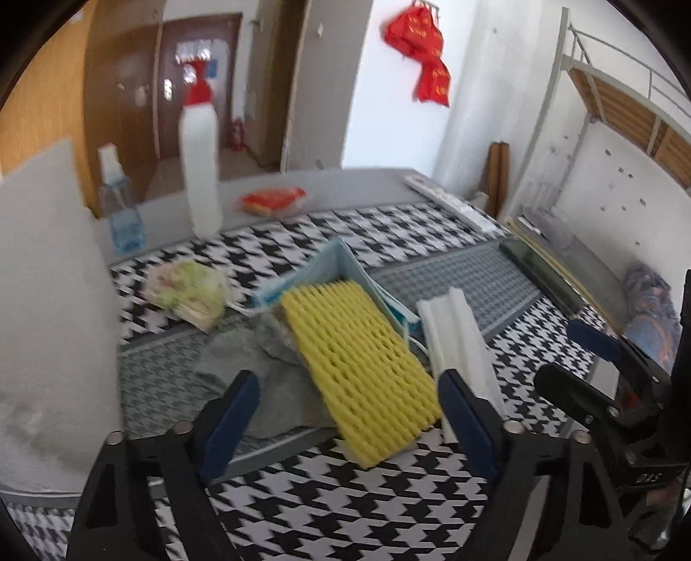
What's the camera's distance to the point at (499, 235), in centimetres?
~39.5 cm
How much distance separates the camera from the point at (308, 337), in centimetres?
~15.0 cm
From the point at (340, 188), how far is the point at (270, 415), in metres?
~0.358 m
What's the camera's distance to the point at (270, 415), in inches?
~5.9 in
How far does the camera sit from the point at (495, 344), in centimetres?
~22.0 cm
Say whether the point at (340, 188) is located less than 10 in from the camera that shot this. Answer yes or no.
No
